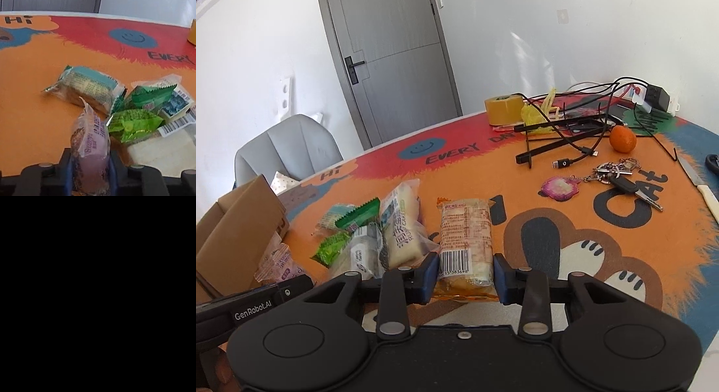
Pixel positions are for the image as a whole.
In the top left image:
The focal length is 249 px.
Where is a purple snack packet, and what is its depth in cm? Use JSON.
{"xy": [91, 139], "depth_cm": 13.1}
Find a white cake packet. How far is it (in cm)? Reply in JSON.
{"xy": [178, 150], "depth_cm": 17.6}
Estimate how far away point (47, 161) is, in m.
0.193
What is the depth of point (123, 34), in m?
0.467
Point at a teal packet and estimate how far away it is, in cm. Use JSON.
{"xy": [88, 86], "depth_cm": 25.5}
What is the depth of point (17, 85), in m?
0.271
